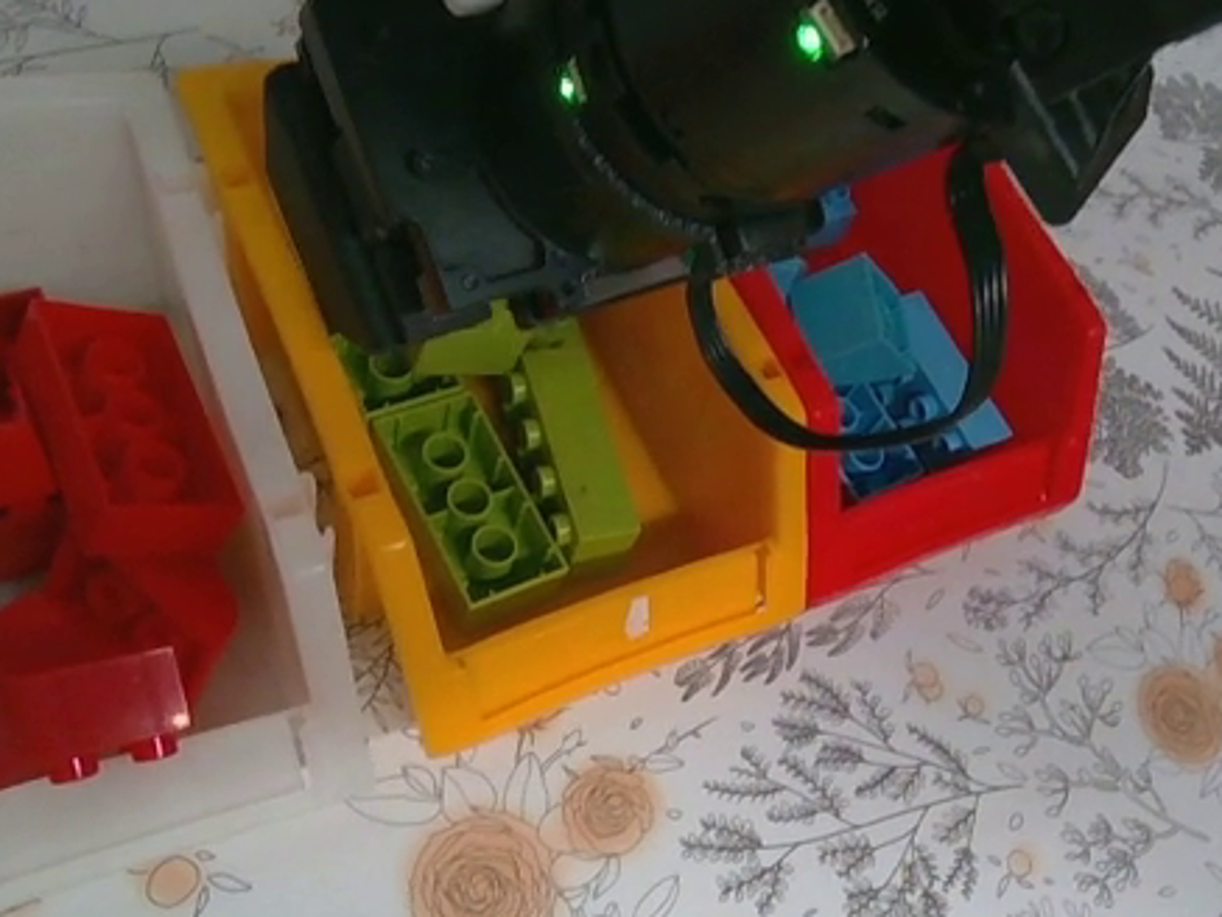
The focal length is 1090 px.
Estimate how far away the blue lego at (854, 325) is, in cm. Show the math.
True size ≈ 4.1 cm
Edge pixels: (831, 265), (876, 380)
Size in the image = √((876 − 831)² + (380 − 265)²) = 123 px
Depth = focal length × true size / size in the image = 1090 × 4.1 / 123 = 36.3 cm
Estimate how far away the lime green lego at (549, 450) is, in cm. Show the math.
True size ≈ 3.0 cm
Edge pixels: (515, 460), (609, 433)
Size in the image = √((609 − 515)² + (460 − 433)²) = 98 px
Depth = focal length × true size / size in the image = 1090 × 3.0 / 98 = 33.4 cm
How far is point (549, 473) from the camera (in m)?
0.320
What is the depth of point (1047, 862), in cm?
36.3
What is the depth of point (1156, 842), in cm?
38.1
